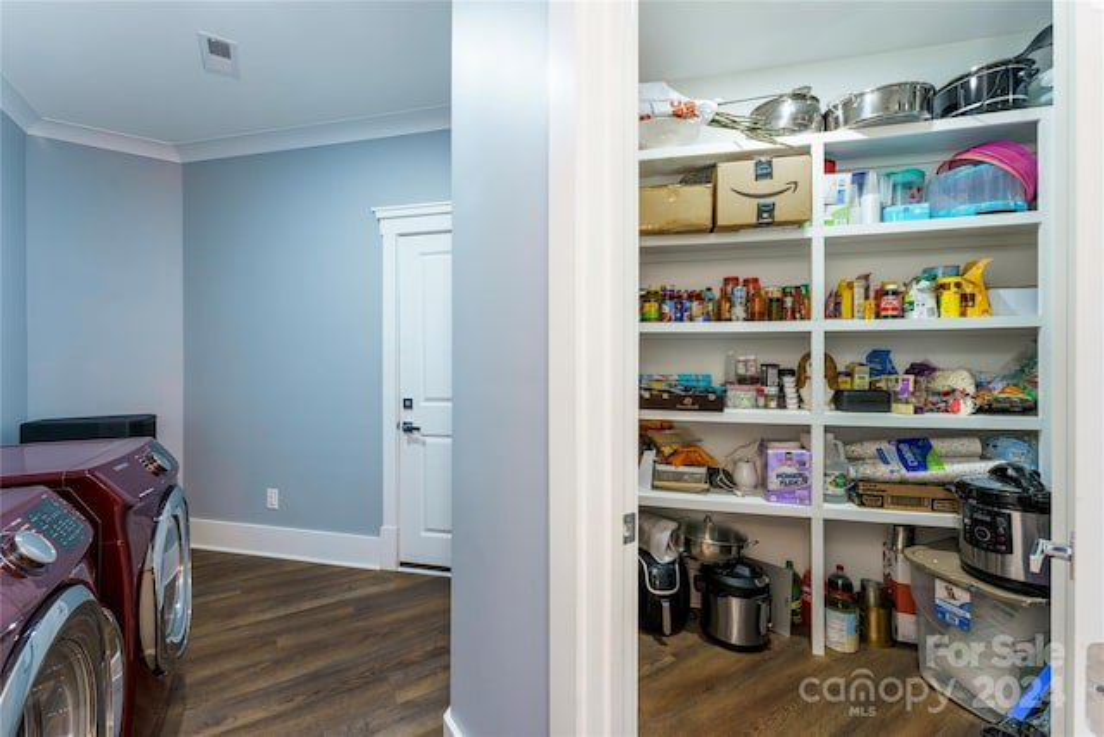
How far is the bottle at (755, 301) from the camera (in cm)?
218.2
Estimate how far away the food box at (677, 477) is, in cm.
221.8
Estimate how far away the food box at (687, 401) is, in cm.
218.2
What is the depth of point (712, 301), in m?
2.256
